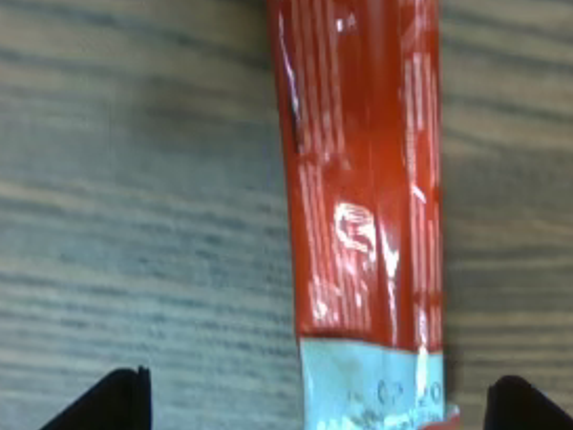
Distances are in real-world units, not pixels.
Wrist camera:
Prompt: how far the point at (559, 372) from the point at (223, 158)
Response: Close to 8.9 centimetres.

Prompt: how far the point at (330, 154) from the point at (225, 120)
Response: Close to 2.4 centimetres.

Prompt: how far the point at (194, 129) from the point at (433, 173)
Response: Close to 4.5 centimetres.

Prompt: How much further from the camera does the point at (559, 372) appear to be than the point at (194, 129)?
Response: Depth difference is 2.5 centimetres.

Prompt: Say the depth of the point at (433, 173).
Response: Estimated at 12.0 centimetres.

Prompt: How far does the point at (330, 154) lie from the point of view of this shot?
Response: Approximately 11.3 centimetres.

